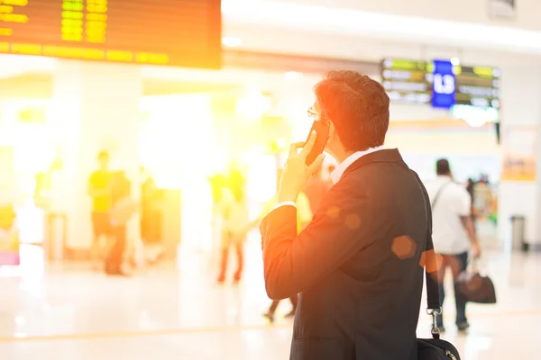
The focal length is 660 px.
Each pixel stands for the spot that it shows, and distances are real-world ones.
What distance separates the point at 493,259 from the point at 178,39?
10766 millimetres

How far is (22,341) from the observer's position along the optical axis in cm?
548

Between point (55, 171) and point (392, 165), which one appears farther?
point (55, 171)

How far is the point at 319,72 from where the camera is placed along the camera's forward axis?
391 inches

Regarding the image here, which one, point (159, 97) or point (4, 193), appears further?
point (159, 97)

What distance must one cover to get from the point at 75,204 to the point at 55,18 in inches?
341

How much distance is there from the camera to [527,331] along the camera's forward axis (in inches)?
240

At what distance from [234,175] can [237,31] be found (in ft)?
6.56

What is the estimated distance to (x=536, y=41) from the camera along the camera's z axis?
8.34 m

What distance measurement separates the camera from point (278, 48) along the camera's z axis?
9.91m

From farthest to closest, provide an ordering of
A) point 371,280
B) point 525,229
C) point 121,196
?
point 525,229
point 121,196
point 371,280

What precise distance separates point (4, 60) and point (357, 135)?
1286 cm

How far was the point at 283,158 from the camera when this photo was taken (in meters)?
17.8

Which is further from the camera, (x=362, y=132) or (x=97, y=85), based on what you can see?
(x=97, y=85)

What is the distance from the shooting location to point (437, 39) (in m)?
8.21

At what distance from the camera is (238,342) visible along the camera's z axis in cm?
552

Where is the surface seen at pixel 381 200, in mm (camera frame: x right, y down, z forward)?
(258, 47, 1535)

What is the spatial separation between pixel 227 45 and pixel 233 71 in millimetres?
4193

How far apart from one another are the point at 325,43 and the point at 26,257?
7.02 m

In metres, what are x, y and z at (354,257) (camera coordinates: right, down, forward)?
(0.20, 0.18, 1.54)

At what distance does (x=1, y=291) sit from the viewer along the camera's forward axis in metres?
8.45

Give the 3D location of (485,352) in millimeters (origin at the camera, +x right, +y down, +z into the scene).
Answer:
(1706, 1370, 5250)

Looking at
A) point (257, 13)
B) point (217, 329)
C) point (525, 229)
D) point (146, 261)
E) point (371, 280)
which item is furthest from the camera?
point (525, 229)
